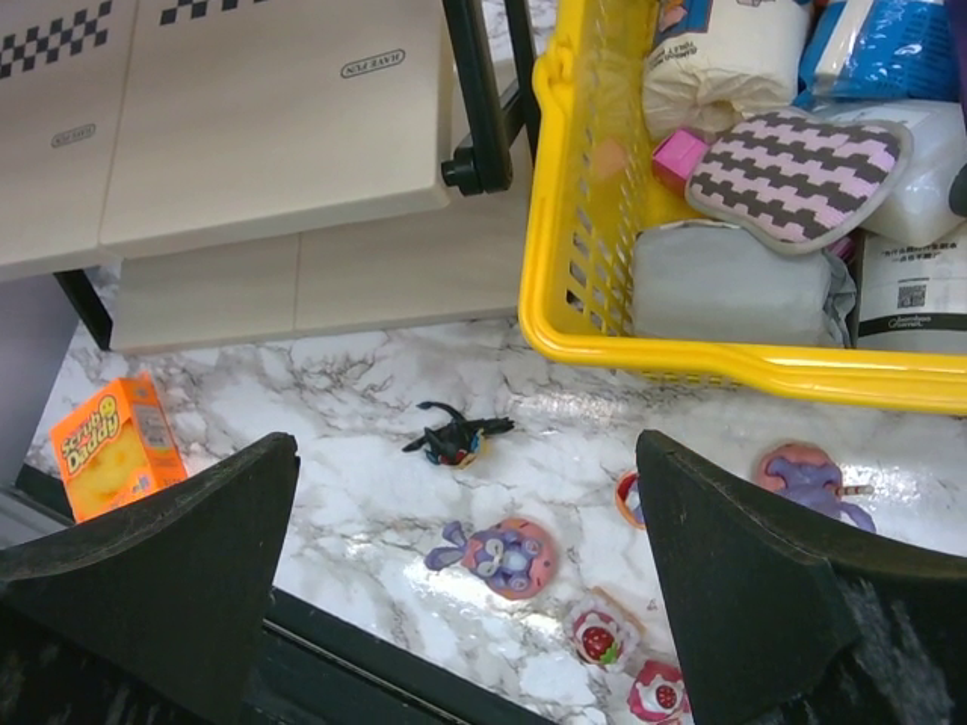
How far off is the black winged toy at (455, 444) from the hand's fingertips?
12.4 in.
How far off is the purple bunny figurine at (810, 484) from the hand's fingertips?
13.5 in.
